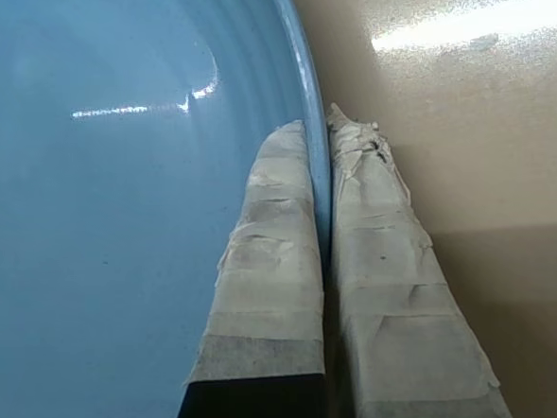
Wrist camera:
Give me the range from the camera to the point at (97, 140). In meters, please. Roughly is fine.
0.18 m
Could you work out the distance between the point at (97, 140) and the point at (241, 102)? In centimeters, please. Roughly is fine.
5 cm
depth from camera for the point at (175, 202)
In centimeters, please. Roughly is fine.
17 cm
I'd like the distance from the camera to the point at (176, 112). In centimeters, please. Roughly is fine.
17 cm
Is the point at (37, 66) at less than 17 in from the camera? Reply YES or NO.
YES
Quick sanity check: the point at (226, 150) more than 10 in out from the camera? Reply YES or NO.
NO
